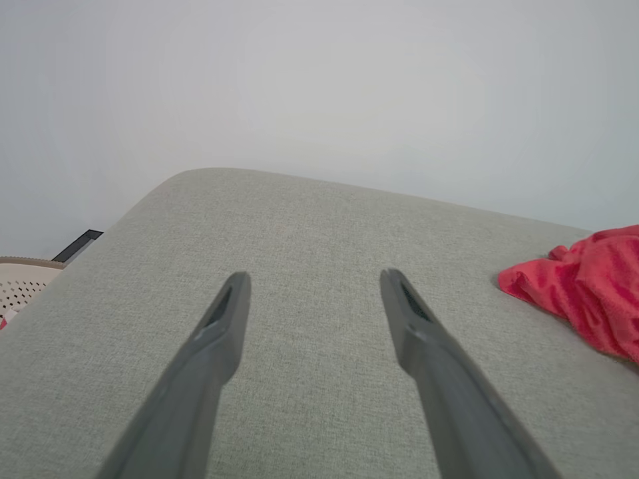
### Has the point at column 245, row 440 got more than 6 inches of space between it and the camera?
yes

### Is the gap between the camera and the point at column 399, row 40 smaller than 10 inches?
no

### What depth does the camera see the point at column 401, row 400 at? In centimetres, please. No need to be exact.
23 centimetres, roughly.

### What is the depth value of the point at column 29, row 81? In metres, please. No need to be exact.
Roughly 0.57 metres.

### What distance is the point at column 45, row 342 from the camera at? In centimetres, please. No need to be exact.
The depth is 24 centimetres.

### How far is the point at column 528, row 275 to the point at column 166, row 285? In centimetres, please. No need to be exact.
It comes to 33 centimetres.

